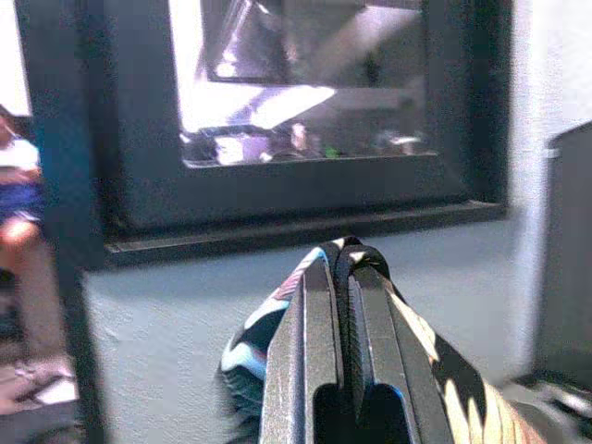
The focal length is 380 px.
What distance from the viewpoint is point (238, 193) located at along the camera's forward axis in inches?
20.16

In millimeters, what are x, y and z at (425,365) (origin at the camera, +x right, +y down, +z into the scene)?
(24, 28, 71)

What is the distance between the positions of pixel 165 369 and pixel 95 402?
8.5 centimetres

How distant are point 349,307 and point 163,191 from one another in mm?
431

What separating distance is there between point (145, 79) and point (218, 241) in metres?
0.212

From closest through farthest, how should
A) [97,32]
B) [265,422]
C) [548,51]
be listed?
[265,422]
[97,32]
[548,51]

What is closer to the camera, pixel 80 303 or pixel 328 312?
pixel 328 312

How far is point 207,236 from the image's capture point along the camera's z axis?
0.459 m

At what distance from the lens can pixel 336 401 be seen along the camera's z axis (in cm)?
6.7

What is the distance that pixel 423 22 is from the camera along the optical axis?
640mm

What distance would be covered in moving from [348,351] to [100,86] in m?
0.454

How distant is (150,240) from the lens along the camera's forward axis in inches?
17.58

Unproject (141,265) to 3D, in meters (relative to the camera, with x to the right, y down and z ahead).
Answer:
(-0.179, 0.056, 0.432)

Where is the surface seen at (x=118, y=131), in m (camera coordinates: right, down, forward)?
(-0.210, -0.101, 0.441)

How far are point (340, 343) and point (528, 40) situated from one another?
0.713 meters

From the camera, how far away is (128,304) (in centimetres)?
43.4

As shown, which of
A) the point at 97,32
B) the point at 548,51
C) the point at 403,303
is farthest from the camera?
the point at 548,51

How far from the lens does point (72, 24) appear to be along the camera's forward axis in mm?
380

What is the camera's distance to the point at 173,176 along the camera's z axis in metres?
0.474

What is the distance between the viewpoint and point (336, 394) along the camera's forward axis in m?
0.067

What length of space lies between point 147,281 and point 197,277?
57 millimetres

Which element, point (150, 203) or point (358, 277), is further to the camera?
point (150, 203)

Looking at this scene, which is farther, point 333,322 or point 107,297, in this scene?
point 107,297
